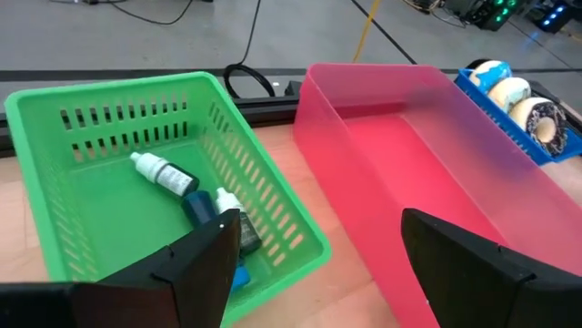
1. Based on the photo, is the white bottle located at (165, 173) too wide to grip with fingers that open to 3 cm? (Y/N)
N
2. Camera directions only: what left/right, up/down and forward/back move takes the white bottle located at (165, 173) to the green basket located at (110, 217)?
Left by 2.9 cm / down by 2.7 cm / back by 1.2 cm
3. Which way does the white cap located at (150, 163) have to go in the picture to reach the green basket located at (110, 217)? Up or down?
Down
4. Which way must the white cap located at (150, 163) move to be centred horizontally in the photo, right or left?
Right
